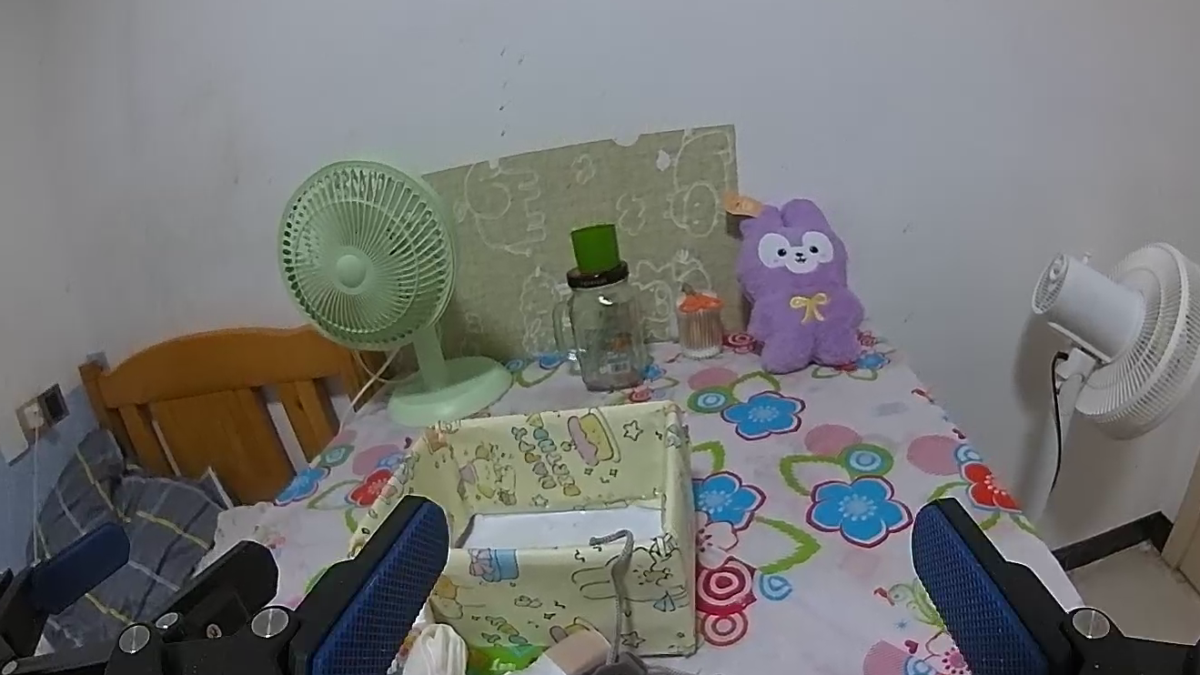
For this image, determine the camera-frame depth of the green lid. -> around 608 millimetres
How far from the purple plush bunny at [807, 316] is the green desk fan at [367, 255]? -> around 481 millimetres
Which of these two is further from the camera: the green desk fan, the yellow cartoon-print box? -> the green desk fan
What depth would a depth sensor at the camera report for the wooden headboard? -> around 779 millimetres
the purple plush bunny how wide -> around 119 millimetres
